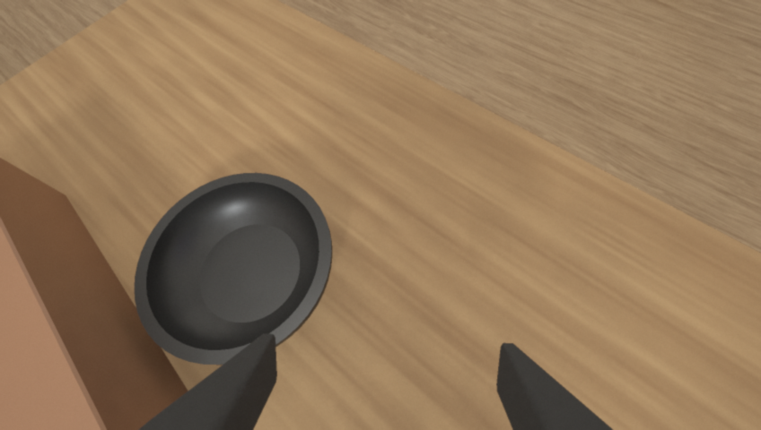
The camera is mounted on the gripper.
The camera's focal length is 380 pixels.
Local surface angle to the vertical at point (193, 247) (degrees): 52
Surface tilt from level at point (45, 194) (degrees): 90
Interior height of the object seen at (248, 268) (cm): 1.7
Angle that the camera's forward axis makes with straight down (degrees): 26
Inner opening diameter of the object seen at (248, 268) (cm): 7.2
